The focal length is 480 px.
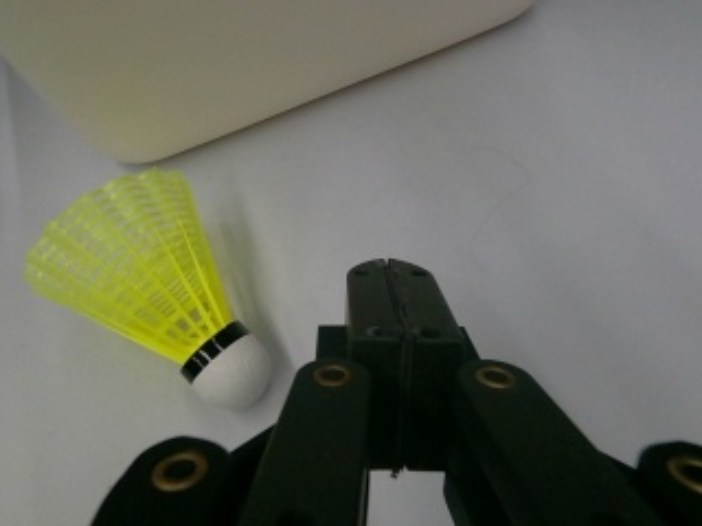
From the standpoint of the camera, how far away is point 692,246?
0.19m

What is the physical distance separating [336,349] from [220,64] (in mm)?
147

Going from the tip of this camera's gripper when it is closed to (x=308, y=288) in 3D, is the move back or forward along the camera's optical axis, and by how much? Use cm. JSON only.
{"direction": "forward", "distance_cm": 7.7}

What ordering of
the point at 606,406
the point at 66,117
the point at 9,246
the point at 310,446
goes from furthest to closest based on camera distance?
the point at 9,246
the point at 66,117
the point at 606,406
the point at 310,446

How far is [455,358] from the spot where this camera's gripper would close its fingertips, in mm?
40

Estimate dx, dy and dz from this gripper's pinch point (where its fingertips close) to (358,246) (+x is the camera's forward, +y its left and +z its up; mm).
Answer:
(84, 2, 15)

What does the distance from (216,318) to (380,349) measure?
4.11 inches

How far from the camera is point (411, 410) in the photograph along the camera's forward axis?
0.250 feet

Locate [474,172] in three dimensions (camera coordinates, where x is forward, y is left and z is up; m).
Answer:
(0.209, -0.054, 0.040)

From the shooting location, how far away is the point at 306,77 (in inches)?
8.28

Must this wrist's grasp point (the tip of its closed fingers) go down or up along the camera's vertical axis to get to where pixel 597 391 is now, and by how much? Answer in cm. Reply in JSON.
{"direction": "down", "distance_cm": 3.5}

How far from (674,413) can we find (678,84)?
0.15m

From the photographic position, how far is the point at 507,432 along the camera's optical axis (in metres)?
0.06

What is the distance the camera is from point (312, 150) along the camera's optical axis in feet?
0.73

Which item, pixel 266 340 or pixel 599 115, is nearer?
pixel 266 340

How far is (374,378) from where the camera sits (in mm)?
76

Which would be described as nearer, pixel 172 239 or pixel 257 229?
pixel 172 239

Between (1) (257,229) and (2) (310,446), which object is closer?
(2) (310,446)

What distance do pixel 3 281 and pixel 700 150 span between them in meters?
0.31

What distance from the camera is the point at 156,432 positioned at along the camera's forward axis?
0.551 ft

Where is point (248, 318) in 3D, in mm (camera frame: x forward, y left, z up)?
(185, 40, -22)

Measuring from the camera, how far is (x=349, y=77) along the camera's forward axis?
0.22 meters

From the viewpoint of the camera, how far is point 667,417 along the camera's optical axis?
0.16 metres

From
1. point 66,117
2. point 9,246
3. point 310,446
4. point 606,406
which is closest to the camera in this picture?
point 310,446

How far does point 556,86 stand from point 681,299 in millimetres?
112

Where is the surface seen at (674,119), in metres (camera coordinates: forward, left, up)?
(0.214, -0.143, 0.063)

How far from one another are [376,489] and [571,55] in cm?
21.7
